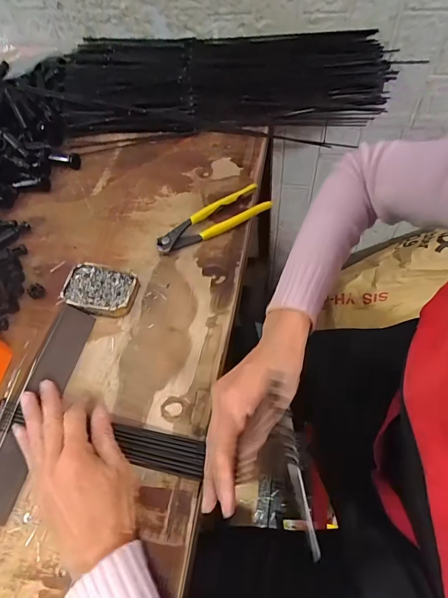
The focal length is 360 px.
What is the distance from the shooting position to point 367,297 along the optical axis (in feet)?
2.918

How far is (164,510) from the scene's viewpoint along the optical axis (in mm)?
335

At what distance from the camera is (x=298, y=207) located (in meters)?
0.953

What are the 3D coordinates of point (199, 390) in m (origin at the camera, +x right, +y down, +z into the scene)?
(-0.026, 0.098, 0.388)

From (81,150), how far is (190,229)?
263mm

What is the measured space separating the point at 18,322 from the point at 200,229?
0.845 feet

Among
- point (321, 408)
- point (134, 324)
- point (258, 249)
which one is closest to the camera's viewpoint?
point (134, 324)

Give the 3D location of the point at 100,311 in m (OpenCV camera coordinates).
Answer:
(-0.146, 0.014, 0.429)

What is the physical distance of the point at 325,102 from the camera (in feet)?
1.889

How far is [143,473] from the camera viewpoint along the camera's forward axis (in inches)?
13.77

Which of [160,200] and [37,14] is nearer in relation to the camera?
[160,200]

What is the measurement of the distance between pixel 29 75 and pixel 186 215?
1.405ft

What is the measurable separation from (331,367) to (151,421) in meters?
0.250

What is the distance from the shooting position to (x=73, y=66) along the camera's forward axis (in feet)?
2.043

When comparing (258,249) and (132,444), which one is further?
(258,249)

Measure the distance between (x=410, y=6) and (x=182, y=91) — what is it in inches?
14.77

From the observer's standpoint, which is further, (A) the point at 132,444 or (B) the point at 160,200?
(B) the point at 160,200

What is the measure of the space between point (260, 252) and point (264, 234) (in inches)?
2.92

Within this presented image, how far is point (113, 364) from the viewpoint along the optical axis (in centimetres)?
41.4

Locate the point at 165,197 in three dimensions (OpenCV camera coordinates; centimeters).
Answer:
(-8.6, -14.8, 53.2)

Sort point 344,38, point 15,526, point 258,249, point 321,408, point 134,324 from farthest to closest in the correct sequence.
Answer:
point 258,249 > point 344,38 > point 321,408 > point 134,324 > point 15,526

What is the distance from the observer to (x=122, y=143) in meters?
0.592

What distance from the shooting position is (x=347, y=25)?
0.575 metres
